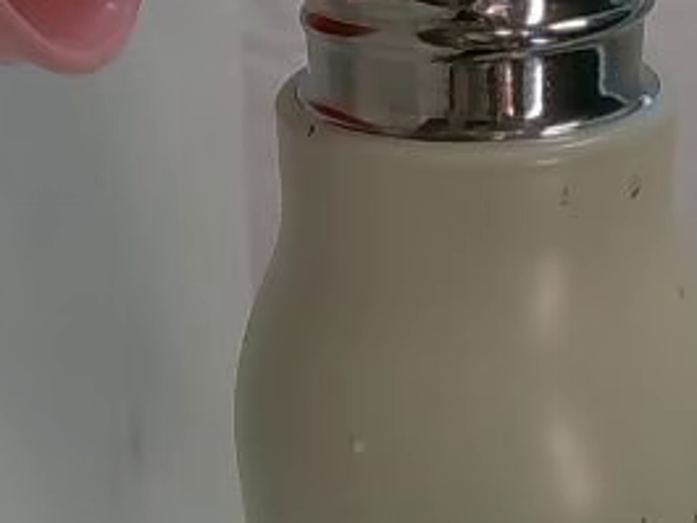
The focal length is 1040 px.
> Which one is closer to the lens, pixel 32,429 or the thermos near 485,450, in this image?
The thermos near 485,450.
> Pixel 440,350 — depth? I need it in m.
Roughly 0.127m.
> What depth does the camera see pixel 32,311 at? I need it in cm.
Roughly 28.8cm.
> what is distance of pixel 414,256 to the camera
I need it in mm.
Roughly 125mm.
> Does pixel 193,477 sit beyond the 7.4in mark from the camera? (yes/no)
Yes.
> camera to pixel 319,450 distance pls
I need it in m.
Roughly 0.137m.
